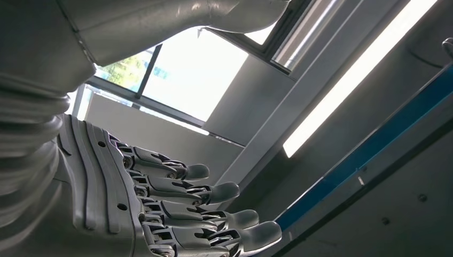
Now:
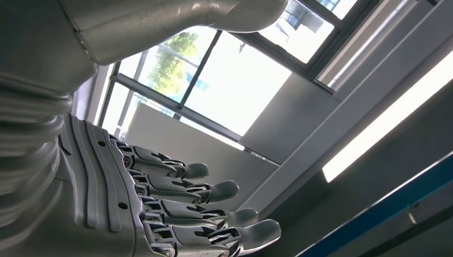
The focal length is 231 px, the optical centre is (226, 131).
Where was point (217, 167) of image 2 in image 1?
[185, 153]
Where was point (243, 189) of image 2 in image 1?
[213, 171]
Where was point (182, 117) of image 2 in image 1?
[141, 107]
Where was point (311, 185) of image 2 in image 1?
[275, 161]
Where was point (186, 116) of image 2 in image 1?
[145, 106]
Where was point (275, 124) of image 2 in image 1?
[237, 107]
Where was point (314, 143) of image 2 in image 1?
[275, 122]
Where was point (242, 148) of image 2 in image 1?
[207, 133]
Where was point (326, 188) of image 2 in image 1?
[288, 163]
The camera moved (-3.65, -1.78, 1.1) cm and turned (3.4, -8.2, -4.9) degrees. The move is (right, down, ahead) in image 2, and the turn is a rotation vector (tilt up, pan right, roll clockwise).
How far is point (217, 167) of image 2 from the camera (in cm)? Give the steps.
In image 1: (185, 153)
Lens distortion: small
With the camera's turn undone = (185, 153) rotated by (-3.4, 8.2, 4.9) degrees = (216, 164)
Shift in y = 164 - 167 = -3 px, too small to triangulate
Estimated depth ≈ 284.1 cm
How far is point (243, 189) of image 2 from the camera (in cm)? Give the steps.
In image 1: (213, 171)
Lens distortion: small
With the camera's turn undone = (213, 171) rotated by (-3.4, 8.2, 4.9) degrees = (242, 185)
Shift in y = 185 - 189 = -4 px, too small to triangulate
Estimated depth ≈ 298.4 cm
